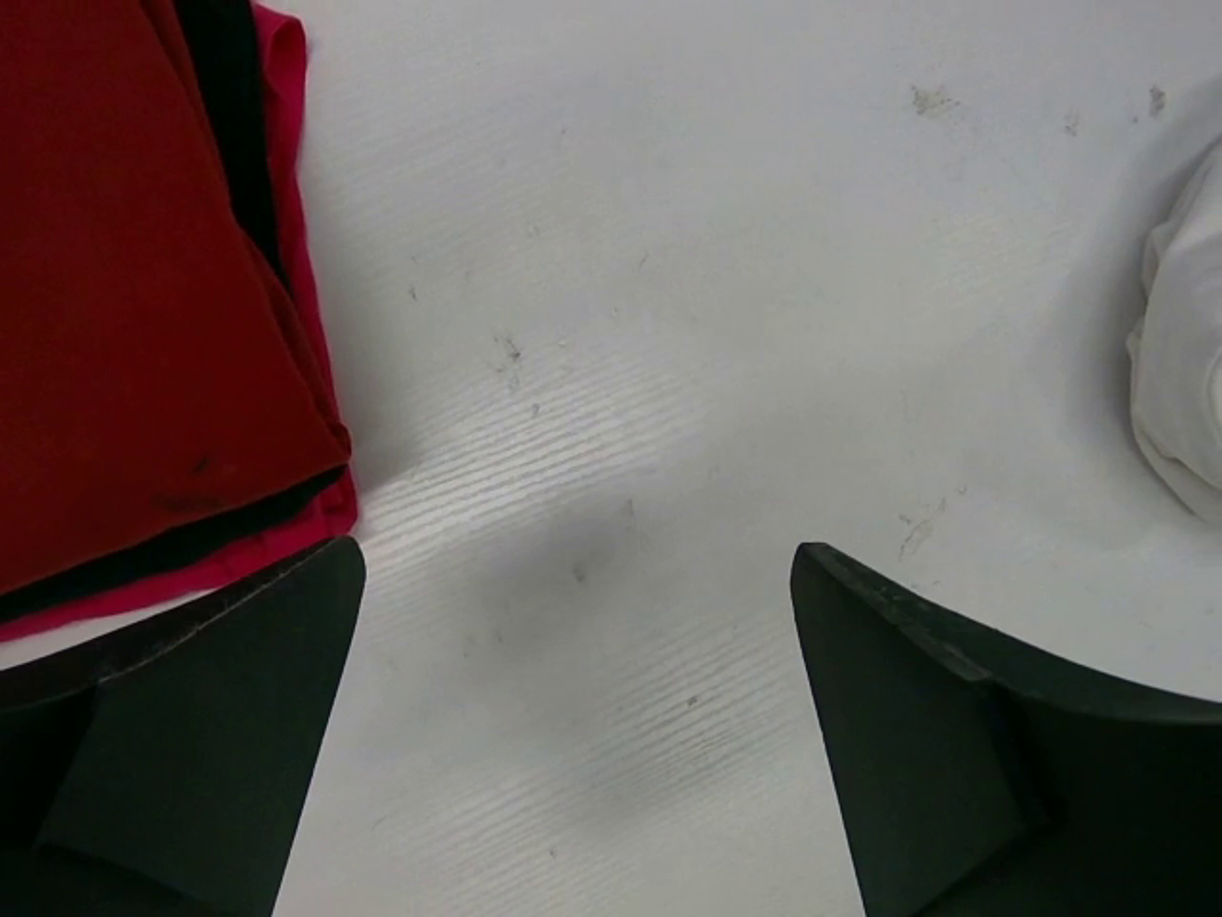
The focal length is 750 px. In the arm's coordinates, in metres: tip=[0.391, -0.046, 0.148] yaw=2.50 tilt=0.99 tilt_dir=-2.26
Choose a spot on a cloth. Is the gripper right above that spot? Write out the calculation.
Cloth: pixel (1177, 335)
Where the gripper would land: (565, 552)
Error right in the image ≈ 0.205 m
Error up in the image ≈ 0.073 m
Image right, in the arm's axes = (cos(yaw), sin(yaw)) = (cos(2.50), sin(2.50)) = (-0.801, 0.598)
Image up, in the arm's axes = (-sin(yaw), cos(yaw)) = (-0.598, -0.801)
Move = error right × image right + error up × image up = 0.205 × (-0.801, 0.598) + 0.073 × (-0.598, -0.801) = (-0.208, 0.064) m
Goal = tip + move = (0.391, -0.046) + (-0.208, 0.064) = (0.183, 0.018) m
Distance to move = √((-0.208)² + 0.064²) = 0.218 m
Lined up (within 0.02 m)? 0.218 ≥ 0.02, so no
